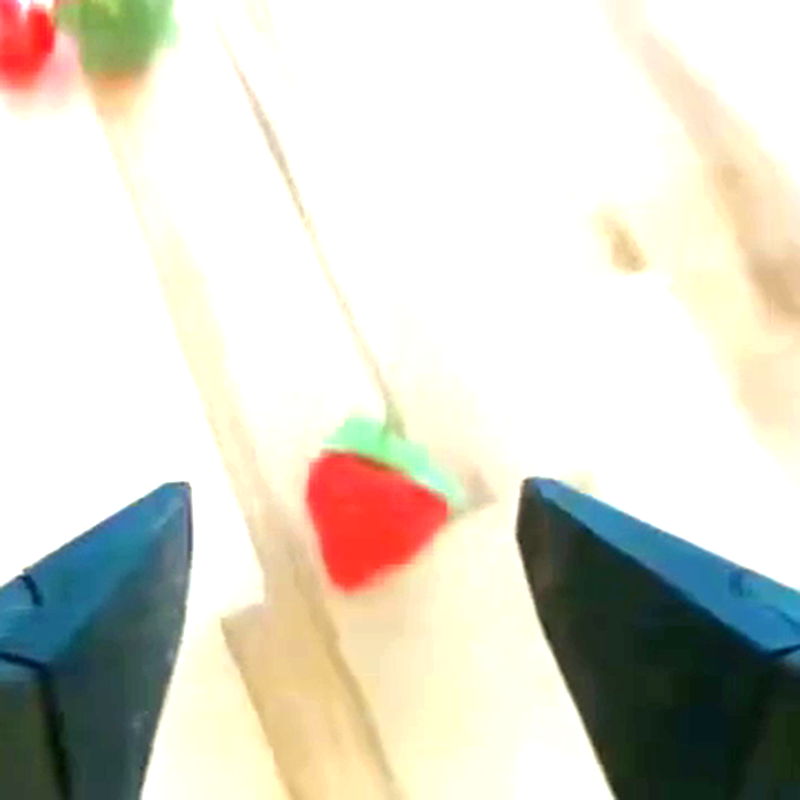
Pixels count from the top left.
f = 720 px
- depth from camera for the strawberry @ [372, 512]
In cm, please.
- 16.8 cm
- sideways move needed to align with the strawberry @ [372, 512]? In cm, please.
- 0.6 cm right
